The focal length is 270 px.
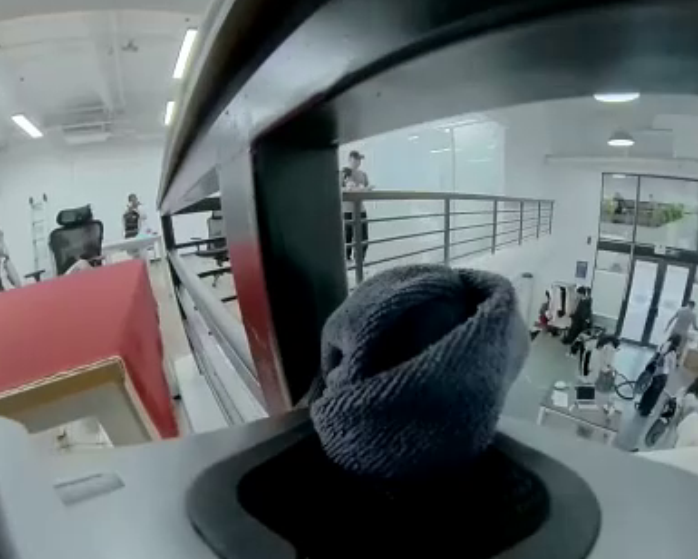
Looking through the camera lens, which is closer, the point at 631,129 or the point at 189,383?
the point at 189,383

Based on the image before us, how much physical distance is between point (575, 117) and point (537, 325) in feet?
16.522

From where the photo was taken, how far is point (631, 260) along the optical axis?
4.099 metres

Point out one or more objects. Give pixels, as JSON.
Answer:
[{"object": "cloth", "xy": [421, 349]}, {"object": "dark post", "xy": [285, 280]}]

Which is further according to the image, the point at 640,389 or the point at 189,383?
the point at 640,389

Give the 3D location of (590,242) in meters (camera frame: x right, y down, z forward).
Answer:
(5.420, -0.878, 4.691)

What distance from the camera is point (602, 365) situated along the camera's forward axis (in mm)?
3432

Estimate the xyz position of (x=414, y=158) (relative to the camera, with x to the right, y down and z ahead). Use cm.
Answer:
(120.9, -235.6, 492.3)

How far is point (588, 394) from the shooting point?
2.678 meters

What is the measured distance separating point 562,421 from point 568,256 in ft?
13.533

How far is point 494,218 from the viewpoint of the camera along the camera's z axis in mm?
3355

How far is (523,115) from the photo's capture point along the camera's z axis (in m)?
3.814

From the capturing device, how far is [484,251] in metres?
3.482

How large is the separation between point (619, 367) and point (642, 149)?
463.2 cm

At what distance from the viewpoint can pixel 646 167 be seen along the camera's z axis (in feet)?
10.913

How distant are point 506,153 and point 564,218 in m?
2.905

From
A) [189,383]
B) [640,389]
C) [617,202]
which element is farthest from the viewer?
[617,202]

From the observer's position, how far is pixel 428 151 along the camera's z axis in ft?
15.236
